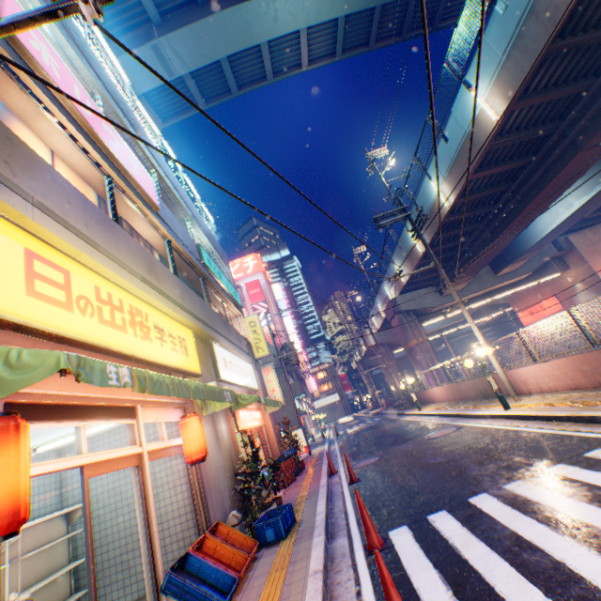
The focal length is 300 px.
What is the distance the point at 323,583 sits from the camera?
4.03 m

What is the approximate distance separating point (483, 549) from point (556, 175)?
52.2 feet

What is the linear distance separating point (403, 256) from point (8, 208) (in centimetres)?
2330

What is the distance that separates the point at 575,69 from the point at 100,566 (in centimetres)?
1951

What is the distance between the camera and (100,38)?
962 centimetres

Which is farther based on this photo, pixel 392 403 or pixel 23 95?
pixel 392 403

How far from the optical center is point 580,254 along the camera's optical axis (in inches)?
1073

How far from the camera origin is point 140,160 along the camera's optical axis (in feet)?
32.9

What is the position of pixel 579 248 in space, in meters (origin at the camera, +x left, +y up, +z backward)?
(-25.52, 4.76, -27.45)

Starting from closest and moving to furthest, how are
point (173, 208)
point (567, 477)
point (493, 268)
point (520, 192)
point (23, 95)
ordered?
point (567, 477) < point (23, 95) < point (173, 208) < point (520, 192) < point (493, 268)

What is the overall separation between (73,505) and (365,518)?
625 centimetres

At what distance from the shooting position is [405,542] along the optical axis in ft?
15.3

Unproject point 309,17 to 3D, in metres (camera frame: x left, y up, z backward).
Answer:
(-0.54, 16.99, -18.03)

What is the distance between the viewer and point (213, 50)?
17.9 metres

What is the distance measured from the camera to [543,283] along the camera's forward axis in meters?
32.2

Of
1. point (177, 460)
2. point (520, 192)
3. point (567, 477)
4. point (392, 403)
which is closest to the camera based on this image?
point (567, 477)

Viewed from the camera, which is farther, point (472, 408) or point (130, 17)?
point (130, 17)

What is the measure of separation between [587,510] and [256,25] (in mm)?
24010

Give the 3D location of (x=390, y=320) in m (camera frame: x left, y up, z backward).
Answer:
(-9.03, -2.03, -30.25)

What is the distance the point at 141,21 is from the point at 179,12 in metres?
2.19

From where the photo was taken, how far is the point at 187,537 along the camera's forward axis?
612 cm

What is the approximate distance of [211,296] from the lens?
13820 millimetres

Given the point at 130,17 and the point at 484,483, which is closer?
the point at 484,483
